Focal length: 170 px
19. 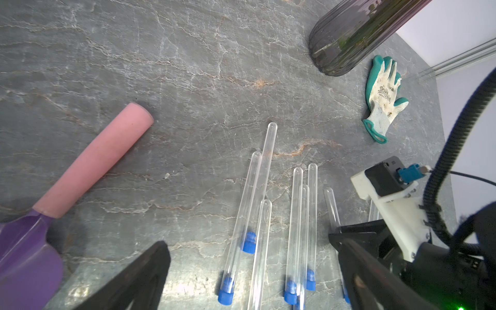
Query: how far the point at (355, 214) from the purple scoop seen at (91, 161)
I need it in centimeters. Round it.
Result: 36 centimetres.
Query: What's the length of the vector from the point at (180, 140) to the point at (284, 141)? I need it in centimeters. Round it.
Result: 14 centimetres.
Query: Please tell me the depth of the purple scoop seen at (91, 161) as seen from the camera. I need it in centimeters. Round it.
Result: 14 centimetres.
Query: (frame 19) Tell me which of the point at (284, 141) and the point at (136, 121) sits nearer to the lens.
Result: The point at (136, 121).
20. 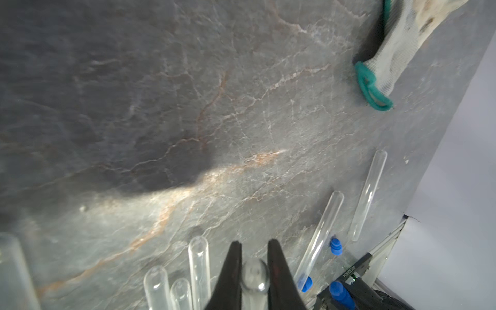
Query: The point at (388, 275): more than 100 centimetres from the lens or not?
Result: Nope.
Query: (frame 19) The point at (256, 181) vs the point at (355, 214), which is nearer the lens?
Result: The point at (256, 181).
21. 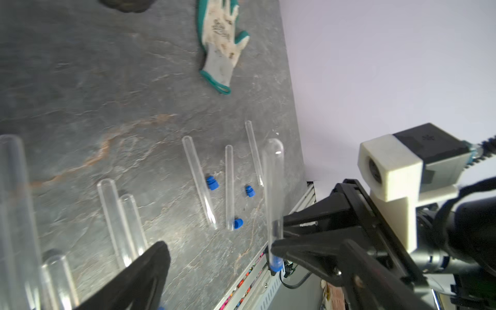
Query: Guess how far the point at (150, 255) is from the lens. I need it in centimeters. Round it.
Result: 8 centimetres.
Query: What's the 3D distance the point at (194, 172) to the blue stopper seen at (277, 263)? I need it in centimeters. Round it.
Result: 18 centimetres.
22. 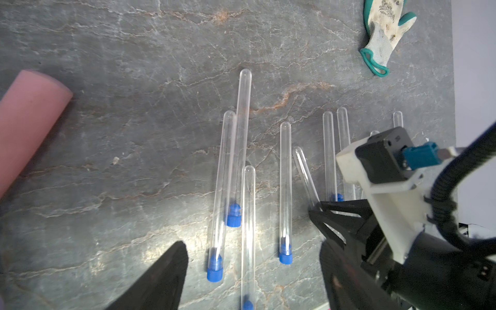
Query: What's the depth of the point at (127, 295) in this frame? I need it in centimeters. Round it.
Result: 6 centimetres.
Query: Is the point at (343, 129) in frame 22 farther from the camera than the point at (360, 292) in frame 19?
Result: Yep.
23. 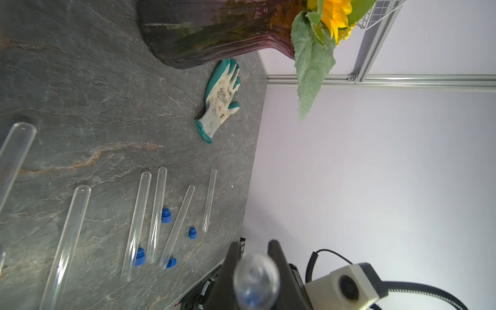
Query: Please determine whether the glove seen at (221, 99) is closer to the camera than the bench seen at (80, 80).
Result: Nope.
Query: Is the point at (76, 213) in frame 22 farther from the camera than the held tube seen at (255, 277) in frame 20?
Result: Yep.
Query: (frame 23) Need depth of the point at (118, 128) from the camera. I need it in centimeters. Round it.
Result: 22 centimetres.
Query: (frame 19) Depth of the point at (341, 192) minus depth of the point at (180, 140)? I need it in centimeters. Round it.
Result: 10 centimetres.
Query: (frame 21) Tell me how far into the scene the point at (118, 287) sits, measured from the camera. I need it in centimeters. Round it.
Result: 6 centimetres.
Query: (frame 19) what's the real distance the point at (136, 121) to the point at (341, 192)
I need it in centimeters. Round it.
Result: 31 centimetres.
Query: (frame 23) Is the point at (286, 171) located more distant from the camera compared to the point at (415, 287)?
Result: Yep.
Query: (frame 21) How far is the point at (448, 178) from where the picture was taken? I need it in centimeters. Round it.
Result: 10 centimetres.
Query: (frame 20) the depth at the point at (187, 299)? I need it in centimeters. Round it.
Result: 14 centimetres.
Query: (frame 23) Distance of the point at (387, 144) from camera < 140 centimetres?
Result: Yep.
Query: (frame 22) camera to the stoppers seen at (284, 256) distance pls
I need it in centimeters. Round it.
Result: 20 centimetres.
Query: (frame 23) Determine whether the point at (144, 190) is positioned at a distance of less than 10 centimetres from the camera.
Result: Nope.
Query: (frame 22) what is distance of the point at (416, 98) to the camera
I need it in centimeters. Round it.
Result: 39 centimetres.
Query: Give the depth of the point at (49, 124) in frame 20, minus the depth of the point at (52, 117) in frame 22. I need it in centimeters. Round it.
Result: -5 centimetres.
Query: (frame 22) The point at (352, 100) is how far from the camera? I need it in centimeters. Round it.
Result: 28 centimetres.
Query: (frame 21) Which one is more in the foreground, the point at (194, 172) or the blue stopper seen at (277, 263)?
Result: The blue stopper seen at (277, 263).
